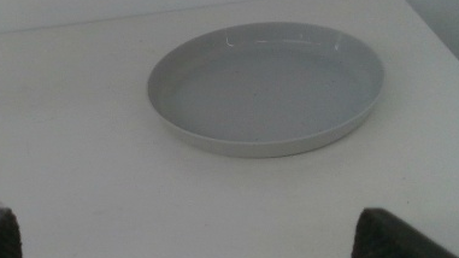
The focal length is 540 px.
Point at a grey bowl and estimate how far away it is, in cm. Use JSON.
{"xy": [265, 86], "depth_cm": 45.2}
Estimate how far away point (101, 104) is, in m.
0.473
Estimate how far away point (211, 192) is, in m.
0.363
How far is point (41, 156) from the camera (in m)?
0.421
